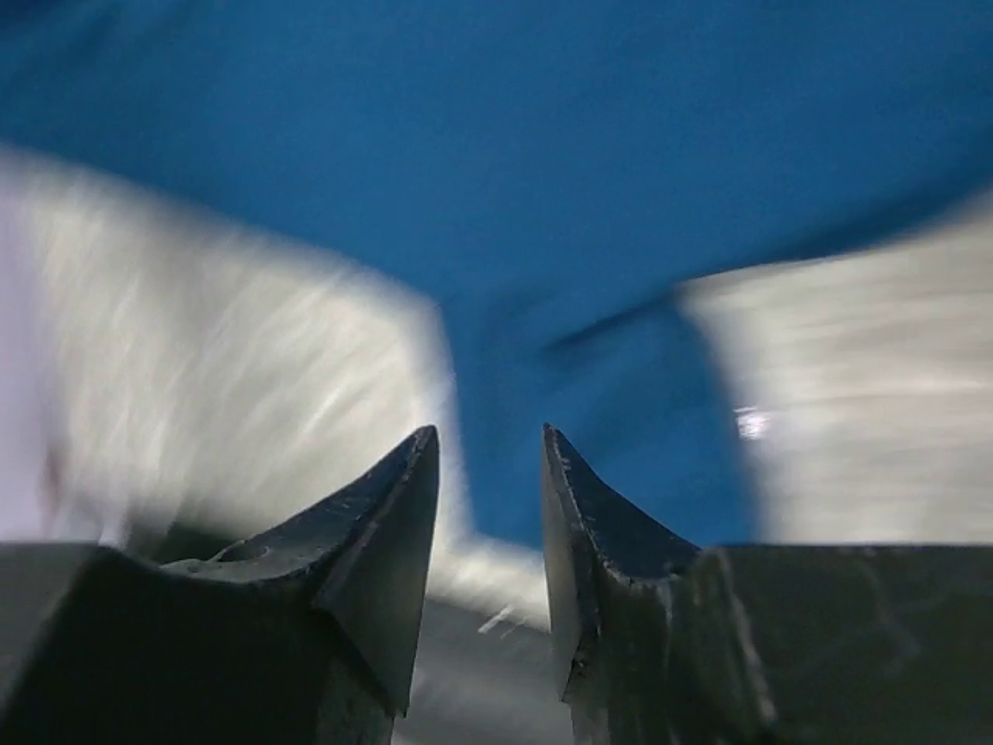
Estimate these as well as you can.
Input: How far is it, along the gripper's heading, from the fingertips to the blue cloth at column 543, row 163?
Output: 0.157 m
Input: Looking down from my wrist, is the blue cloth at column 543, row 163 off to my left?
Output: no
